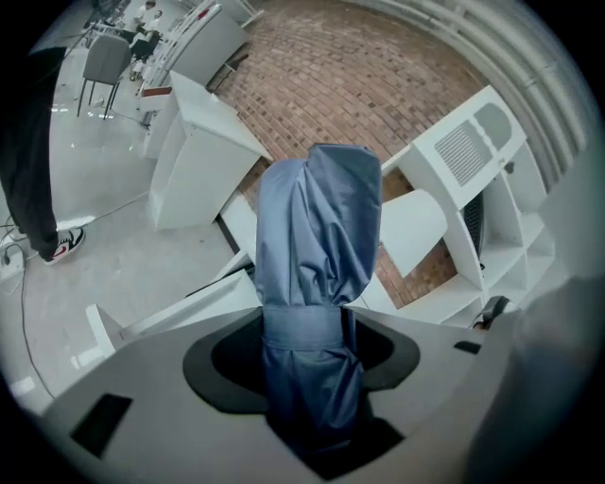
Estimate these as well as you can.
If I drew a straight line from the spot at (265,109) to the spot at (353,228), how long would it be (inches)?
50.2 inches.
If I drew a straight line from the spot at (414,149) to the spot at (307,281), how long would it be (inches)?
24.2 inches.
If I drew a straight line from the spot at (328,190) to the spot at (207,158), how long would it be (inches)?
30.8 inches.
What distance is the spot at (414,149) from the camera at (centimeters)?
38.6 centimeters.
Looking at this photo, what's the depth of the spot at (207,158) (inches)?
22.9 inches.
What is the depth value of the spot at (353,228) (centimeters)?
9.8 centimeters.
